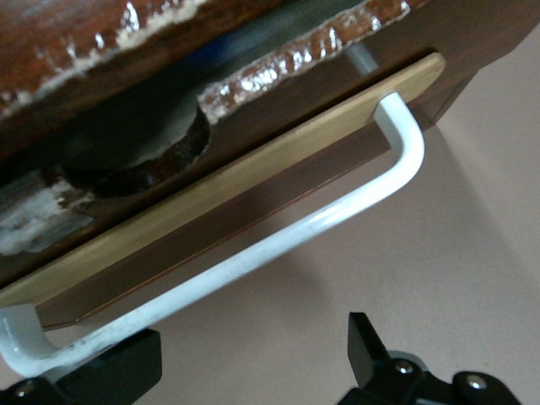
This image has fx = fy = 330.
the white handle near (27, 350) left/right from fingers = Left: 3.3 in
